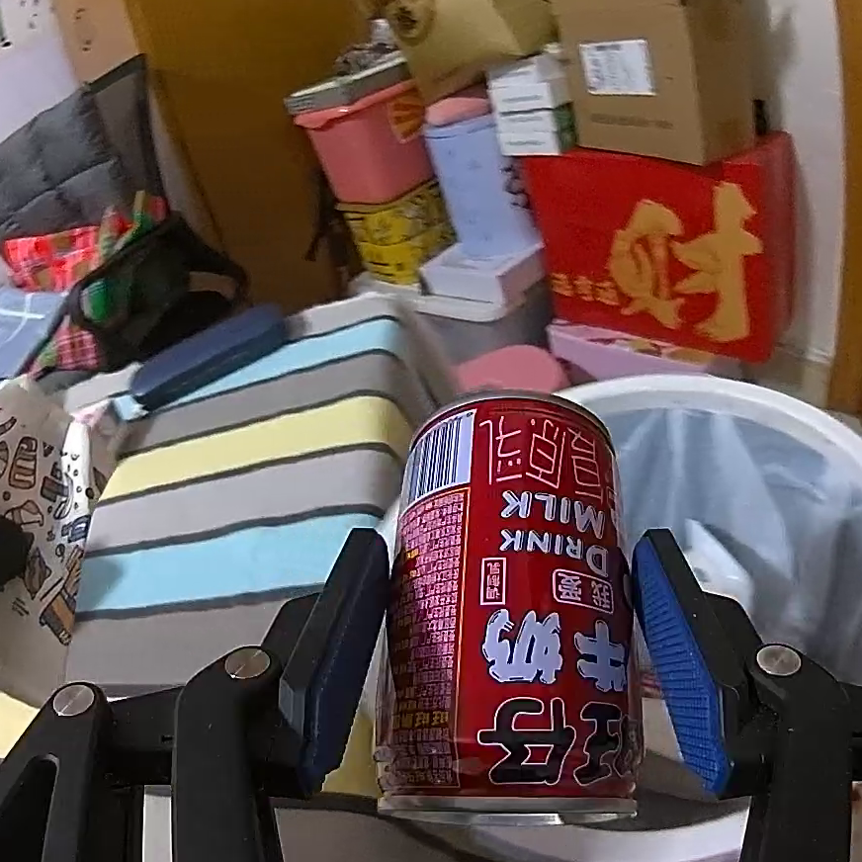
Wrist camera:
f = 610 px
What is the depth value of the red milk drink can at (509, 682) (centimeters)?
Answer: 8.4 cm, roughly.
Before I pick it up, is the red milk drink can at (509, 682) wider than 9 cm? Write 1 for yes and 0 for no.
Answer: 0
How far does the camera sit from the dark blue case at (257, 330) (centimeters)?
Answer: Estimated at 44.4 cm.
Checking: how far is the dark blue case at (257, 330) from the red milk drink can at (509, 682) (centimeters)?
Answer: ~41.8 cm
